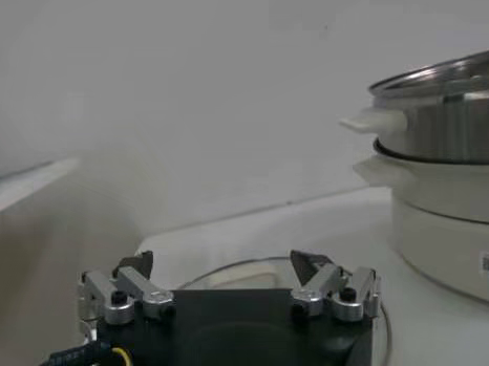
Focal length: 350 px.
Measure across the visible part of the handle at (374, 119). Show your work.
Actual span ≈ 6.9 cm
Edge pixels: (344, 118), (406, 122)
Span in pixels = √((406 − 344)² + (122 − 118)²) = 62 px
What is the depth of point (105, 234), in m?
0.766
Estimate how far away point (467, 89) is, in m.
0.278
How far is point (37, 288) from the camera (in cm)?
81.4
